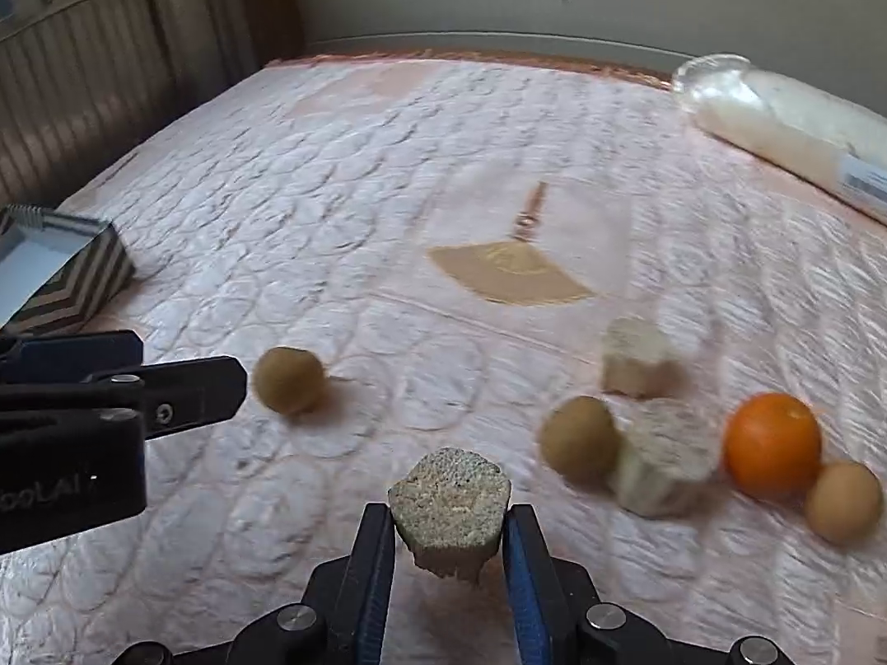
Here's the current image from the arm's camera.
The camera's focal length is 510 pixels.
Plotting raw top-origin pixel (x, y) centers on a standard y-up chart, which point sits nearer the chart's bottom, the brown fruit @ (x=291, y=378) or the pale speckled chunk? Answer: The brown fruit.
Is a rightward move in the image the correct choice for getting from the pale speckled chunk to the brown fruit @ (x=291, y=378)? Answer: No.
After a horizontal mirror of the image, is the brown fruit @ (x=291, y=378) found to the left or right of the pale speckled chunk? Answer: Right.
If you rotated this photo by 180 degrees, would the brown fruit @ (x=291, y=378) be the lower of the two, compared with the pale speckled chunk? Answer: Yes.
